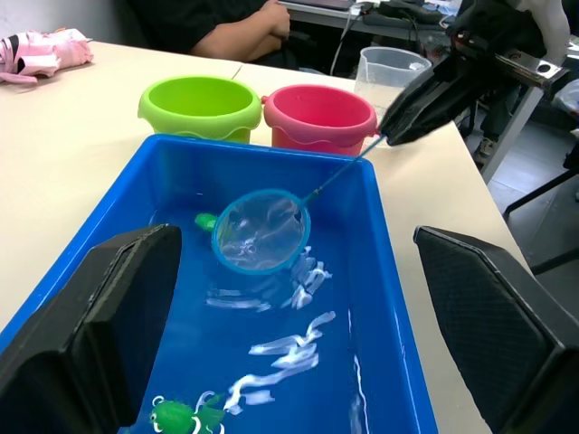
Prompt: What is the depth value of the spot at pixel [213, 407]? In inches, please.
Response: 7.6 inches

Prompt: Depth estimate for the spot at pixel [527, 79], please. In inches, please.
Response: 7.7 inches

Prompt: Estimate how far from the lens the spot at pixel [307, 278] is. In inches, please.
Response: 10.5 inches

